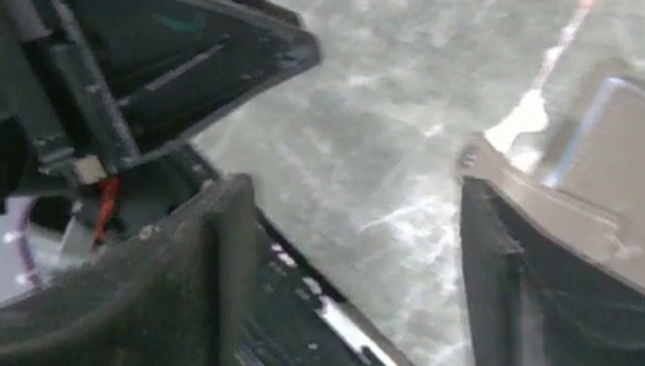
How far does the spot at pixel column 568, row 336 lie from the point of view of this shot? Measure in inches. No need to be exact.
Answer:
3
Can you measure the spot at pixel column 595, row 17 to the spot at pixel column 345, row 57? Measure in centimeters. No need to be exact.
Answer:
13
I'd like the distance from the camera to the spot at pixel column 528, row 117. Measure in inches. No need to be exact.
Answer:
12
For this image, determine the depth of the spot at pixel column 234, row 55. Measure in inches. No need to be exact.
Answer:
10
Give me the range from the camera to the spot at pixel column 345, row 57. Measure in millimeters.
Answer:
372
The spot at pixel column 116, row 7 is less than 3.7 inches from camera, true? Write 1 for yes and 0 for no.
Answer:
0
